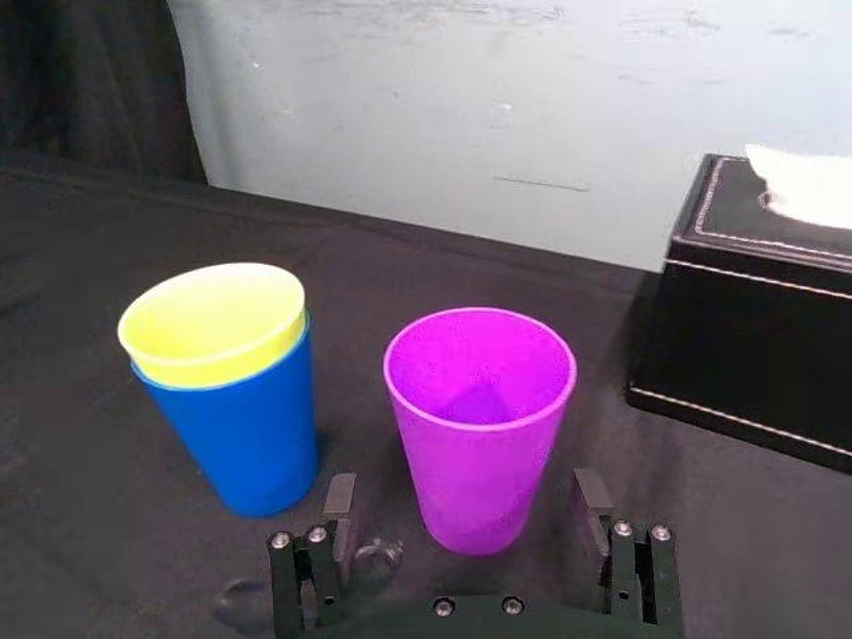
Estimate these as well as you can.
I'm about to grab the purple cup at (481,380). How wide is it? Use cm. 5.5
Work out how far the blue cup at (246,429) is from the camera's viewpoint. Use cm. 18.3
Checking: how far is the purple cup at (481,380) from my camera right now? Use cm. 21.6
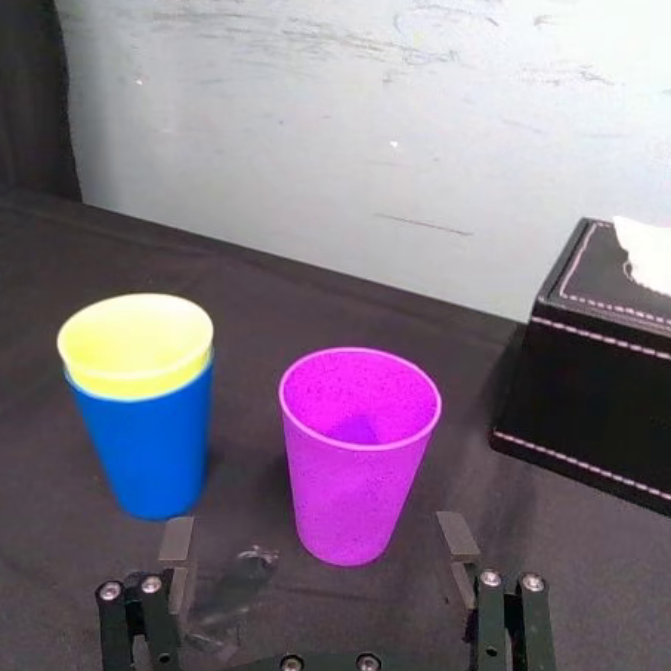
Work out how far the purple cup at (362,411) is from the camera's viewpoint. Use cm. 27.0
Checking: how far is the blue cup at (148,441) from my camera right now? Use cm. 23.9
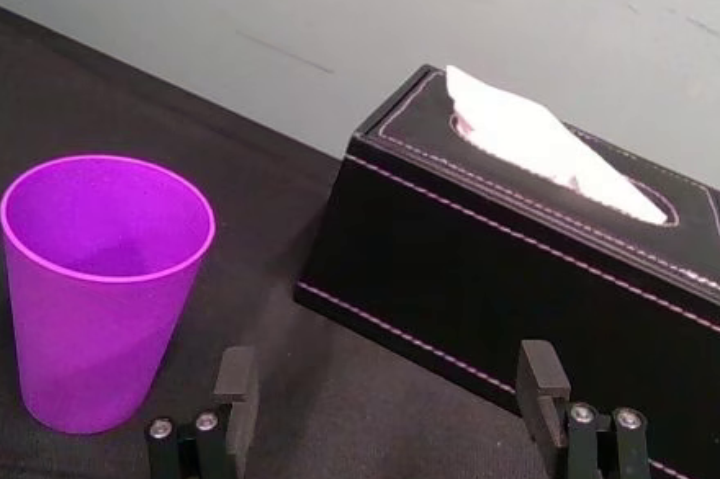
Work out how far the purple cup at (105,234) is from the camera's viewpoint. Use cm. 23.7
